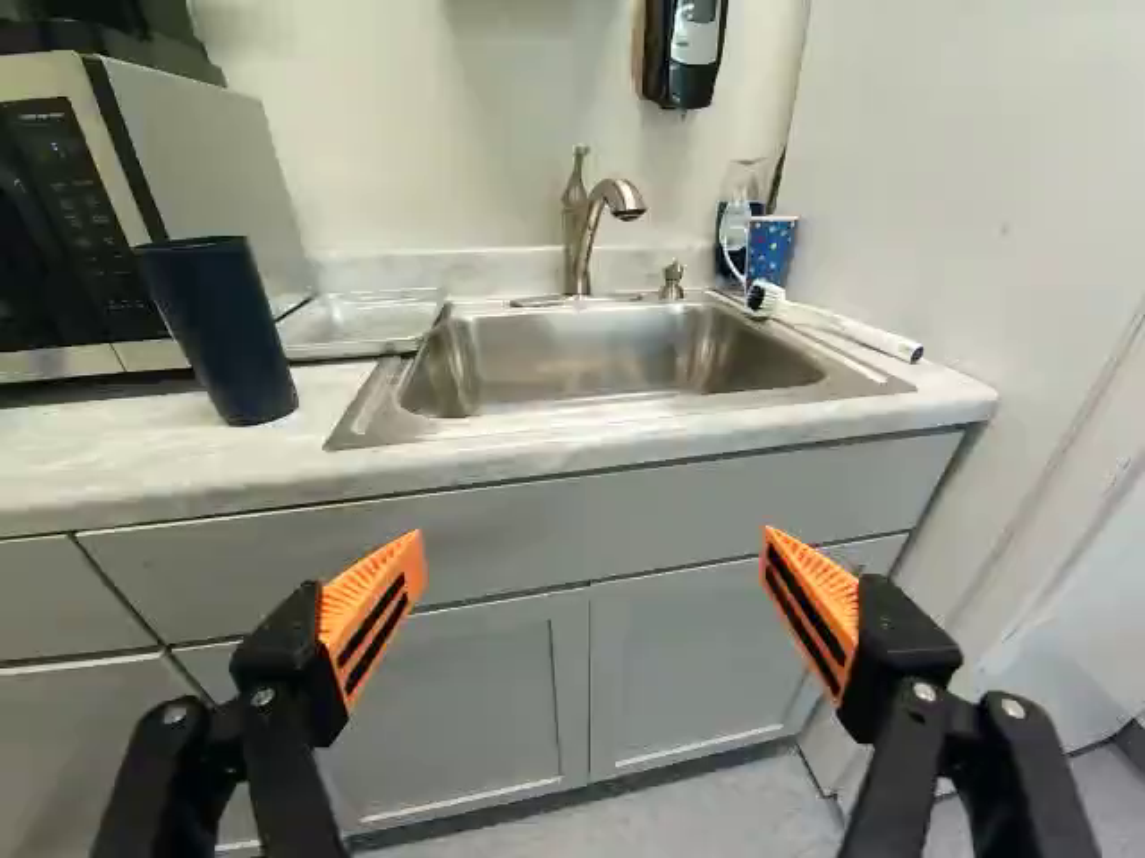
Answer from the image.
(1) If this photo were flipped left to right, would the faucet appear to the left or right of the dark blue cup?
Solution: Left.
(2) Moving straight at a fixed speed, which of the faucet or the dark blue cup would take the camera fewer seconds to touch?
Solution: The dark blue cup.
(3) To slide the dark blue cup away from the faucet, which way do I push it, right or left, from the camera's view?
Solution: Left.
(4) Leaving out the nearer of the faucet and the dark blue cup to the camera, is the faucet the one left?
Solution: Yes.
